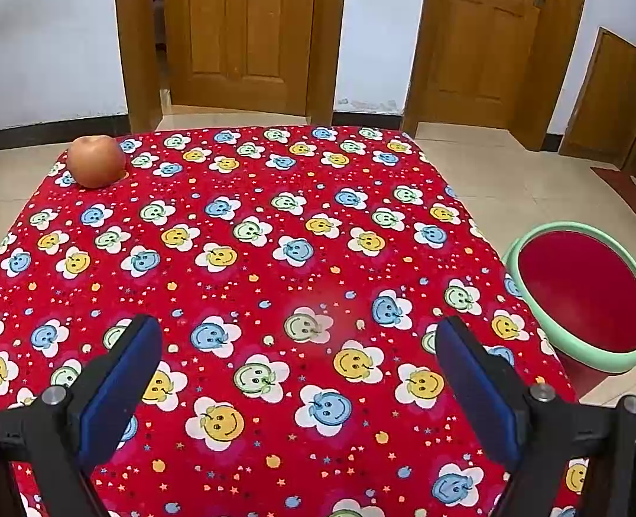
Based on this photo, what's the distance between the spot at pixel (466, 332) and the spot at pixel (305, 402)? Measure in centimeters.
~16.7 cm
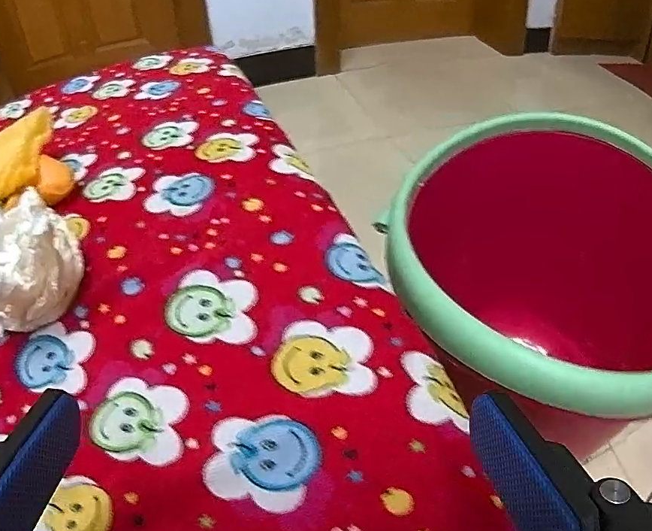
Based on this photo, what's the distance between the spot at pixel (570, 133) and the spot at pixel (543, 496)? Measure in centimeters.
~32.9 cm
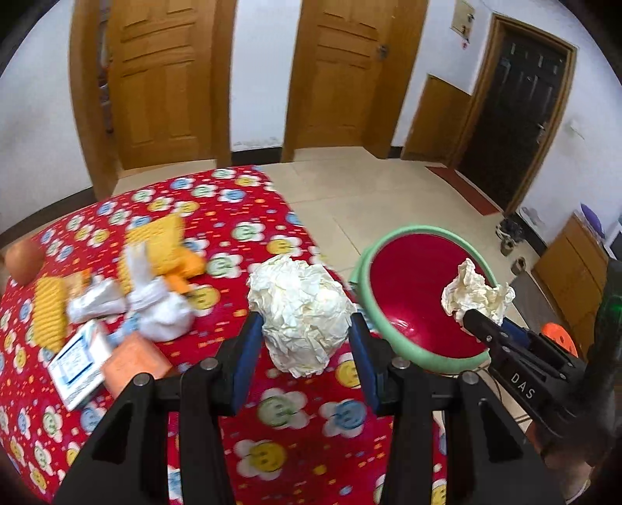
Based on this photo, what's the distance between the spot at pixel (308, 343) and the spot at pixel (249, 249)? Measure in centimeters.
~18.4 cm
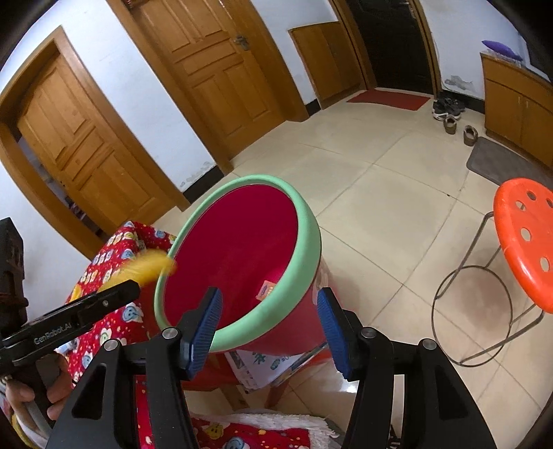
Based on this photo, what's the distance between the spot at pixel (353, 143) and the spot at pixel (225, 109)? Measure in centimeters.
~110.3 cm
